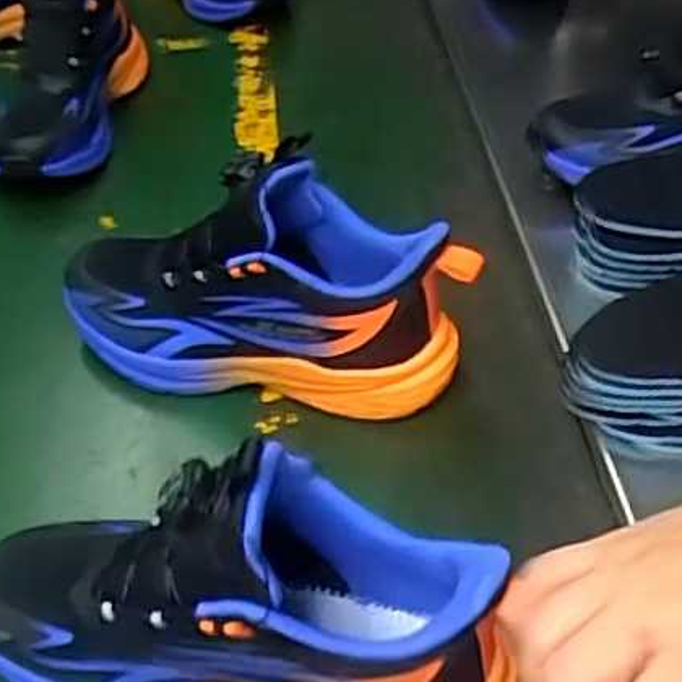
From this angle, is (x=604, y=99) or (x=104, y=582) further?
(x=604, y=99)

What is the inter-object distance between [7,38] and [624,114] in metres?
0.640

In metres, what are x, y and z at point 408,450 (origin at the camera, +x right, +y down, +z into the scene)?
(0.039, 0.064, 0.553)

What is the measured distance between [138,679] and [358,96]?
596 mm

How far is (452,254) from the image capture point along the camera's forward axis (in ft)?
1.624

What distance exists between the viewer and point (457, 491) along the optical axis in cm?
54.8

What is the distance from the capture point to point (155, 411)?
0.590 m

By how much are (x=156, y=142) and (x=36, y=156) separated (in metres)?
0.126

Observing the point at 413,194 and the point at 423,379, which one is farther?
the point at 413,194

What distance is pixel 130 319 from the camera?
0.571 meters

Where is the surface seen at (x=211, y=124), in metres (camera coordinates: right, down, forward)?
(-0.114, -0.191, 0.836)

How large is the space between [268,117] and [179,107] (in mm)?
91

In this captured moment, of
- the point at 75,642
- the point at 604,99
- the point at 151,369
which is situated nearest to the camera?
the point at 75,642

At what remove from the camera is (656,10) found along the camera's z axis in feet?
4.480

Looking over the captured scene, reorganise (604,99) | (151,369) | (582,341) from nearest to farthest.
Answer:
(582,341) < (151,369) < (604,99)

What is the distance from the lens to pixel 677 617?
0.279 m

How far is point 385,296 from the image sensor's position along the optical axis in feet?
1.648

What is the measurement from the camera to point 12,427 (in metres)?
0.567

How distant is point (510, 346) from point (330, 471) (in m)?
0.142

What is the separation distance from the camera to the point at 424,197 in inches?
28.63

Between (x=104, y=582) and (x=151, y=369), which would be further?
(x=151, y=369)

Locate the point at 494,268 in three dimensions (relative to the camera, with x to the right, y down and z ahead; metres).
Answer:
(0.105, -0.049, 0.651)

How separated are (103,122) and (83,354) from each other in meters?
0.238
